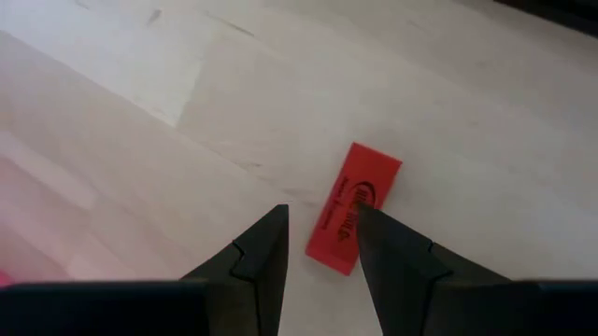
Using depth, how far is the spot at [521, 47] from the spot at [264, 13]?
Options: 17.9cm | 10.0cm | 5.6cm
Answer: 10.0cm
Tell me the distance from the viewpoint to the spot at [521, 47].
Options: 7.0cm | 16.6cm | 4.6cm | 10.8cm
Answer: 10.8cm
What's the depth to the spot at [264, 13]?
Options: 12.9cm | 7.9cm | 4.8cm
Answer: 12.9cm
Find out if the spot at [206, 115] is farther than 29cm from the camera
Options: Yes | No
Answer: No
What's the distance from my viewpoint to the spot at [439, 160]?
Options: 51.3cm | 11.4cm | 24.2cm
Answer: 11.4cm
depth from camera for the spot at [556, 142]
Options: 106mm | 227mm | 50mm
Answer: 106mm
